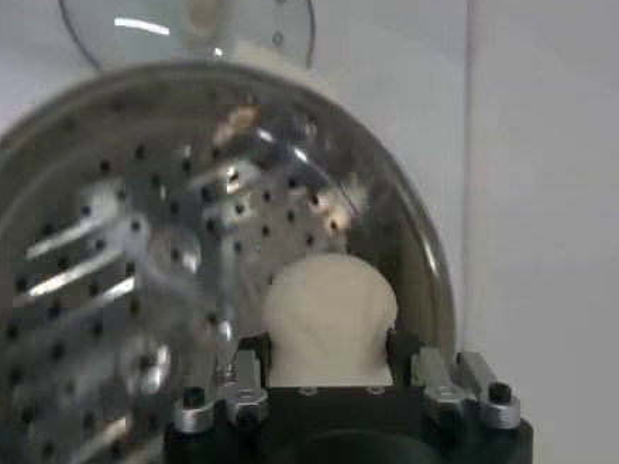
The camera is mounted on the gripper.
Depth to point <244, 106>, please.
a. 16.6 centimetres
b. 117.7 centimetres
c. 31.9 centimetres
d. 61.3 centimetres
c
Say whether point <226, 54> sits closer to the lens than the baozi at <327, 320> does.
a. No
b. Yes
a
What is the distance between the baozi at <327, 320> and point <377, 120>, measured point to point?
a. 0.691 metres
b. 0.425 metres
b
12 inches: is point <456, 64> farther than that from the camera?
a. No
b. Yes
b
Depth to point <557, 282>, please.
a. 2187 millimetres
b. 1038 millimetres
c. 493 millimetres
c
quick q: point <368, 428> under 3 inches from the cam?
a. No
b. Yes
a
